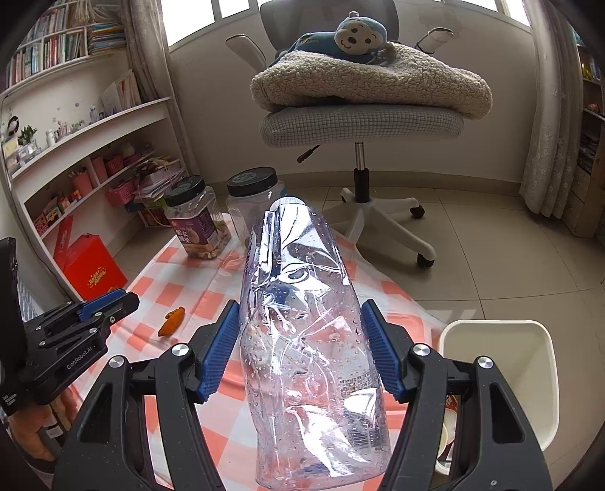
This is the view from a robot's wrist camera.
Tell which is farther away: the spot at (221, 414) or the spot at (146, 207). the spot at (146, 207)
At what distance from the camera does the spot at (441, 116) appear? 352 mm
The spot at (348, 198) or the spot at (320, 90), which one's closer? the spot at (320, 90)
Could you estimate how far the spot at (268, 78) is from the camera? 375 mm
